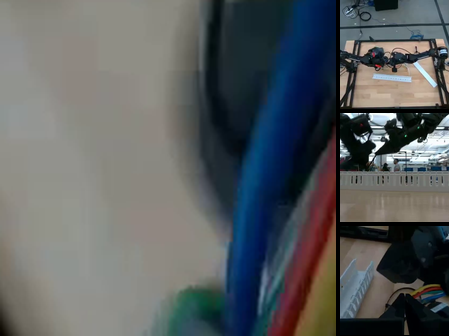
<question>Estimate depth: pixel (210, 150). Reply in plain English.</question>
<answer>15.3 cm from the camera.</answer>
<question>Roughly how much farther back than pixel (54, 77) is pixel (18, 249)? Reply in plain English.</question>
<answer>Looks like 5.9 cm.</answer>
<question>What's the camera-distance offset of pixel (71, 285) beyond pixel (172, 258)? Reply in plain English.</question>
<answer>Estimated 5.4 cm.</answer>
<question>Camera distance of pixel (1, 154)? Reply in plain English.</question>
<answer>Close to 29.7 cm.</answer>
<question>what depth is pixel (215, 168) at
Reply in plain English.</question>
<answer>Around 15.2 cm.</answer>
